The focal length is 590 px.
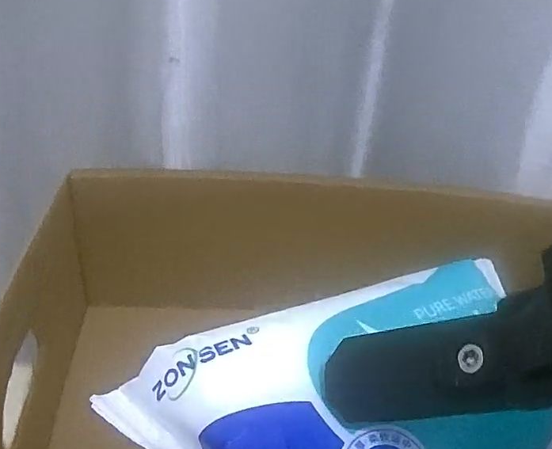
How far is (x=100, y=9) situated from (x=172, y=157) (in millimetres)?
129

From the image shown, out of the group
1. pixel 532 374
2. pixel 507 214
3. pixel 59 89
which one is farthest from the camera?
pixel 59 89

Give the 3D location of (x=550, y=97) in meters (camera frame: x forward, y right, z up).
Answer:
(0.427, 0.207, 0.108)

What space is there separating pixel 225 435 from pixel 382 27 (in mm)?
358

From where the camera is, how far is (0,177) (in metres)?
0.496

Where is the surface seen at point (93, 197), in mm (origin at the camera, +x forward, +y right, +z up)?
(360, -113, 20)

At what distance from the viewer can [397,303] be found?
13.0cm

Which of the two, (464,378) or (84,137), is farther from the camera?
(84,137)

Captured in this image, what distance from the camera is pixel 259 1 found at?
1.300ft

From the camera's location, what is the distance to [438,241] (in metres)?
0.359

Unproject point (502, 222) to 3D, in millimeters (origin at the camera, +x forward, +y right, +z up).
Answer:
(352, 138, 5)

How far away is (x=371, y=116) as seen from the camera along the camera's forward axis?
0.449 metres

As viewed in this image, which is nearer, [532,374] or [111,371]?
[532,374]

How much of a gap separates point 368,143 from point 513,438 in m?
0.360

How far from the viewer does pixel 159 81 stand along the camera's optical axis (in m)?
0.426

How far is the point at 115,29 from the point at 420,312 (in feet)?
1.182

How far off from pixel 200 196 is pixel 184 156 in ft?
0.348

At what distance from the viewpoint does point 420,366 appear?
0.326ft

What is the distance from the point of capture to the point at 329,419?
12.0 centimetres

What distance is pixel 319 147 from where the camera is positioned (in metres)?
0.458

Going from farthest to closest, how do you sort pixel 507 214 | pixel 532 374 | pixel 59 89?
pixel 59 89, pixel 507 214, pixel 532 374

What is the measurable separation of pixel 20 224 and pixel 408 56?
1.175 feet
